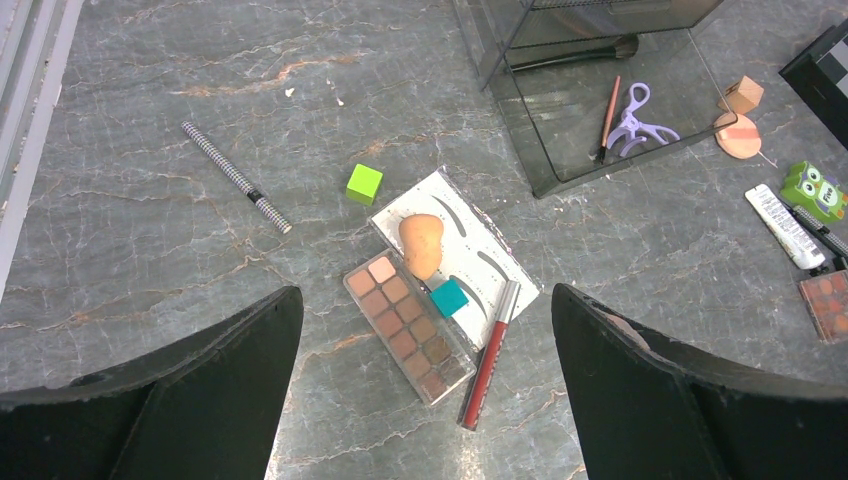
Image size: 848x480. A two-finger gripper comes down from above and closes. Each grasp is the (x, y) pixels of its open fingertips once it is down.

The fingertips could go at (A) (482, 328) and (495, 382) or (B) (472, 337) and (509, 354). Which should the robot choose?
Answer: B

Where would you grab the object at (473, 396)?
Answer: [[472, 344], [506, 359]]

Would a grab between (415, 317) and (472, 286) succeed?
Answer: Yes

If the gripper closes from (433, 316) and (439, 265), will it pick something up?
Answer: No

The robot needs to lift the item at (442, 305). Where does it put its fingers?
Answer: [[423, 316], [463, 285]]

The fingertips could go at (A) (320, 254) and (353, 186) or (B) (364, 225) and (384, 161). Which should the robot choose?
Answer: B

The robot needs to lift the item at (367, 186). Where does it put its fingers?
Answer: [[337, 178], [387, 198]]

